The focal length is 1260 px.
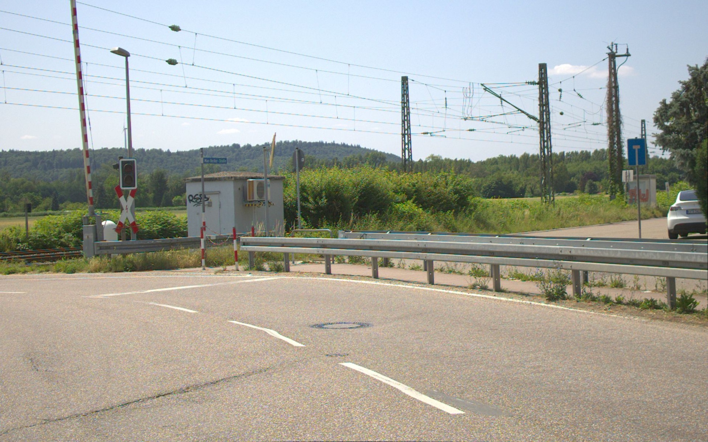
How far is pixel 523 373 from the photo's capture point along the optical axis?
36.5 ft

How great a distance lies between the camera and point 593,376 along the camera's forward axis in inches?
430

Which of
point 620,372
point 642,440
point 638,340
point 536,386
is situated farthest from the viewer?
point 638,340

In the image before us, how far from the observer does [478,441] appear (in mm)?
7976

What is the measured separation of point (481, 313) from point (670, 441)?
8.40m

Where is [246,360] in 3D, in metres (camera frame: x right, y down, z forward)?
(-1.01, 1.39, 12.20)

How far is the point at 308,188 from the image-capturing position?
4070 cm

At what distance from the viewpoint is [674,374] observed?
1074 centimetres

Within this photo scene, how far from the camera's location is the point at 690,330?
45.5 ft

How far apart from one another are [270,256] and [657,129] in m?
11.5

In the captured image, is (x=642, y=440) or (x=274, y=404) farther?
(x=274, y=404)

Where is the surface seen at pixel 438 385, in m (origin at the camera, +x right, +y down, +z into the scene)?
(0.71, 1.38, 10.41)

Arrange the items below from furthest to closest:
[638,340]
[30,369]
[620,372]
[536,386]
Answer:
[638,340], [30,369], [620,372], [536,386]

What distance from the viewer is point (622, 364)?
11.4m

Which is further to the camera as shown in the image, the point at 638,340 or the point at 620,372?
the point at 638,340

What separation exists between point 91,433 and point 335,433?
1.63m

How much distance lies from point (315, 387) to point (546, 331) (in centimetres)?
470

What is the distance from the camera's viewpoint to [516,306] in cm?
1717

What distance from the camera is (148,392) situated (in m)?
10.3

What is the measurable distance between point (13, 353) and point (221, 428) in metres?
5.51

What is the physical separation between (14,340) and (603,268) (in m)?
7.50

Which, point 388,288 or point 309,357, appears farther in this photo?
point 388,288

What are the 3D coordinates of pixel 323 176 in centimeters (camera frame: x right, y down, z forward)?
(-90, -129, 4096)
